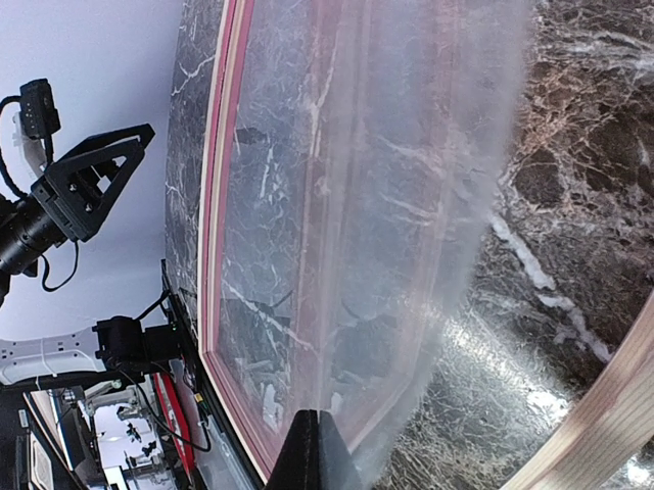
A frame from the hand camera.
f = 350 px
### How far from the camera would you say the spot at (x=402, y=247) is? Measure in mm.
Maybe 139 millimeters.

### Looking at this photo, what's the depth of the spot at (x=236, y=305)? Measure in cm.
Close to 31.4 centimeters.

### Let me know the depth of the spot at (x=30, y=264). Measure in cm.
27.3 centimeters, roughly.

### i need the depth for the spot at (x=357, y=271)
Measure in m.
Roughly 0.164 meters from the viewpoint.

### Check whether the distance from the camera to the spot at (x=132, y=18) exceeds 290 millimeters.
yes

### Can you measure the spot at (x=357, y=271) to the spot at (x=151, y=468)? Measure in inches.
Roughly 146.3 inches.

